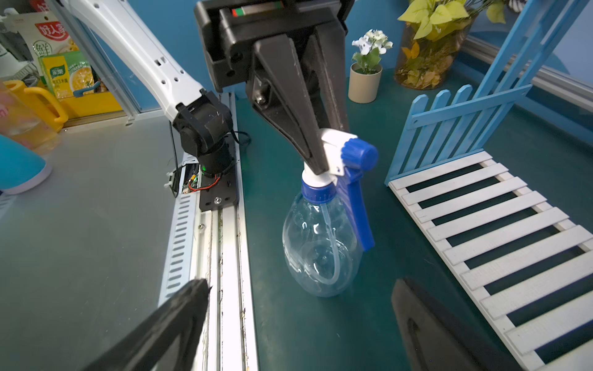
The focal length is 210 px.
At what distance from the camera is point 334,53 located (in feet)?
0.423

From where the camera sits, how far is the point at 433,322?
0.235 feet

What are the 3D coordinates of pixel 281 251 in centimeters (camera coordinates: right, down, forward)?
(-2.3, 11.0, 33.2)

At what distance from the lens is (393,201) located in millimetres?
377

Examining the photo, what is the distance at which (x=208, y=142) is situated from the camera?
35.4 centimetres

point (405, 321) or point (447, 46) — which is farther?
point (447, 46)

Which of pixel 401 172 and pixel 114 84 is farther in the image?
pixel 114 84

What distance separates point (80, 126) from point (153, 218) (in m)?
0.484

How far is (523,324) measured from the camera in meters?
0.251

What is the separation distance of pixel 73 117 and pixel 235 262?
0.751m

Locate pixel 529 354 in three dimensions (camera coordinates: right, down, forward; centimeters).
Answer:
(25.9, 18.4, 23.0)

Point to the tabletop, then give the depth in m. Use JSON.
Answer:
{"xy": [289, 337], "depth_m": 0.260}

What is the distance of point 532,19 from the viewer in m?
0.245

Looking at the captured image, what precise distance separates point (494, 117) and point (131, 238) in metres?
0.648

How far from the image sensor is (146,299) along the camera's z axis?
0.298 m

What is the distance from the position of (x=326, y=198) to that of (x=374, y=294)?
197mm

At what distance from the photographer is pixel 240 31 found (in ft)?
0.379

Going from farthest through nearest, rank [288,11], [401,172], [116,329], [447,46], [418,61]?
[418,61], [447,46], [401,172], [116,329], [288,11]

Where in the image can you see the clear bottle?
[321,244]
